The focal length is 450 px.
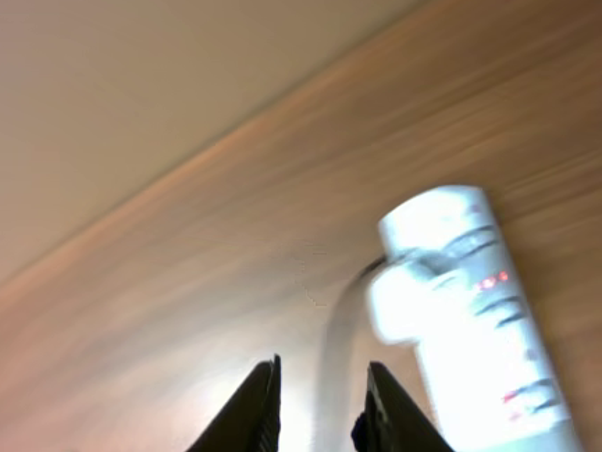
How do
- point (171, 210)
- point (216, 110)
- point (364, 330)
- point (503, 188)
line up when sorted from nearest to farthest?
point (503, 188) → point (364, 330) → point (216, 110) → point (171, 210)

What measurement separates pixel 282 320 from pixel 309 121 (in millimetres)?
210

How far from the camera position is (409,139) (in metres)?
0.402

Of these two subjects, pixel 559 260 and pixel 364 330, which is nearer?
pixel 559 260

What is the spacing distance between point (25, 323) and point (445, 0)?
2.333 feet

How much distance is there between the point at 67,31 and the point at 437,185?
35.6 centimetres

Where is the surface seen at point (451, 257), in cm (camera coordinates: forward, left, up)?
(31.8, -10.8, -2.3)

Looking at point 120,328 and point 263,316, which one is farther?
point 120,328

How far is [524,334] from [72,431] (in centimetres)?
51.4

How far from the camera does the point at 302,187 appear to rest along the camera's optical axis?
45.8cm

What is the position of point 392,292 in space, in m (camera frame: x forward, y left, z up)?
(0.305, -0.063, -0.045)

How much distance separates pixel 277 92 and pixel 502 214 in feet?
0.958

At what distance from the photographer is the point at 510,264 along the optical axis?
12.34 inches

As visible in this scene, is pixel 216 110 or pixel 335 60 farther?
pixel 216 110

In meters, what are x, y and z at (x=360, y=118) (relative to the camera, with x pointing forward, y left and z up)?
(0.443, -0.060, 0.106)

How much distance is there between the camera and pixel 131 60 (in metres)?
0.448

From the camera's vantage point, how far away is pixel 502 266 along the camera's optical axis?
1.015ft

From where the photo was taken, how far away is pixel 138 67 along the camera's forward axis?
17.95 inches

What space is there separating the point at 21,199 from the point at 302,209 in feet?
1.318

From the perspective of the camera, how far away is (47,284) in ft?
2.262

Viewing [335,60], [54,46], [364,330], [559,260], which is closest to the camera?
[559,260]

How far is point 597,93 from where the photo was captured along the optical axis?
1.050ft

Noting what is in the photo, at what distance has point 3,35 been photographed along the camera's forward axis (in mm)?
406
